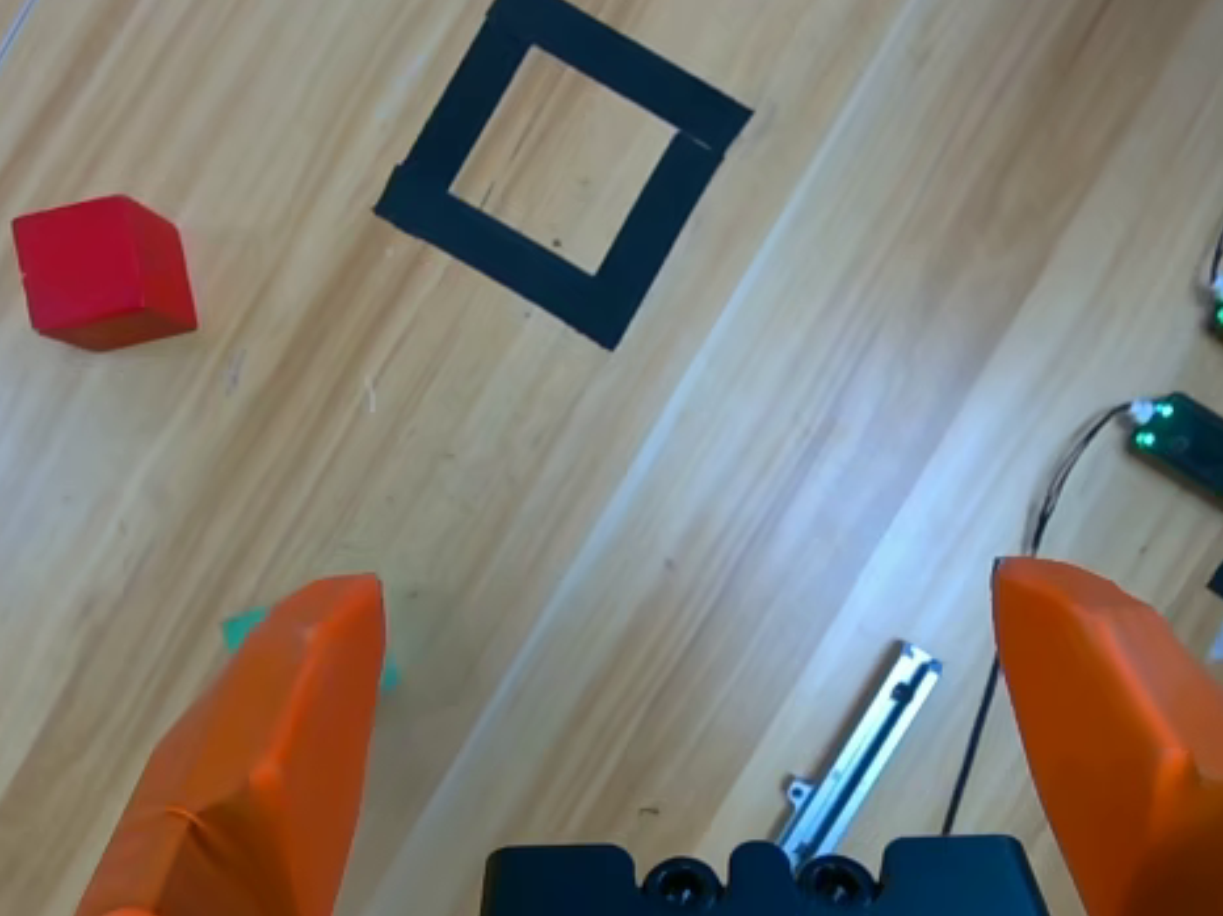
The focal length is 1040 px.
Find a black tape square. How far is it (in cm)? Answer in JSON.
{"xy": [526, 19], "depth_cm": 37.8}
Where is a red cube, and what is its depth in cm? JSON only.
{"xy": [106, 276], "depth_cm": 34.2}
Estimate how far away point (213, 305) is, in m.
0.383
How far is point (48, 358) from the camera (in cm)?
38.5
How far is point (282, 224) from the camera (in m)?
0.382
